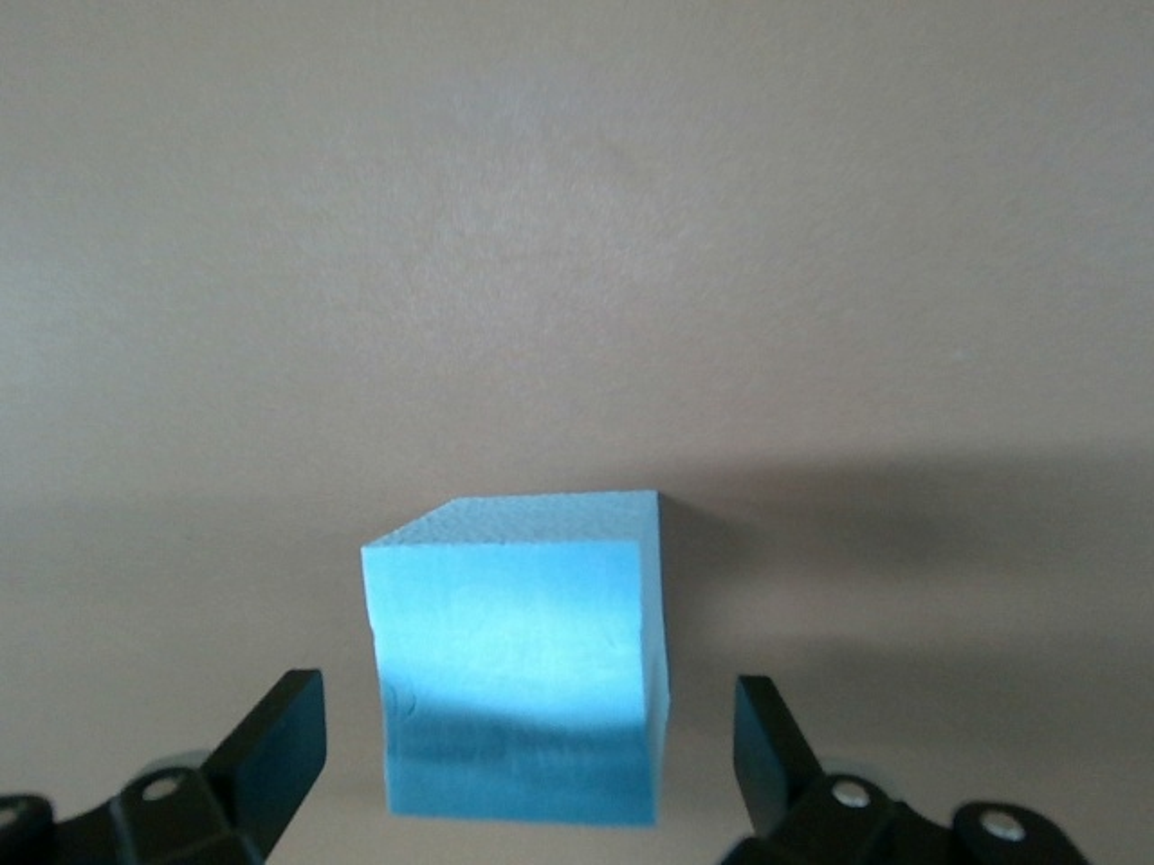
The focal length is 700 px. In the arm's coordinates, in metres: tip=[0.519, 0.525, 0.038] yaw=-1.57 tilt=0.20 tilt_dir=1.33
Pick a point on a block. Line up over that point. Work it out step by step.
Block: pixel (514, 649)
Where the gripper would land: (535, 689)
Offset right in the image ≈ 0.003 m
Offset up in the image ≈ 0.021 m
Image right, in the arm's axes = (cos(yaw), sin(yaw)) = (cos(-1.57), sin(-1.57)) = (0.001, -1.000)
Image up, in the arm's axes = (-sin(yaw), cos(yaw)) = (1.000, 0.001)
Move = offset right × image right + offset up × image up = 0.003 × (0.001, -1.000) + 0.021 × (1.000, 0.001) = (0.021, -0.003) m
Goal = tip + move = (0.519, 0.525) + (0.021, -0.003) = (0.540, 0.522) m
Length of the move = √(0.021² + (-0.003)²) = 0.021 m
Lined up before the move (within 0.02 m)? 0.021 ≥ 0.02, so no
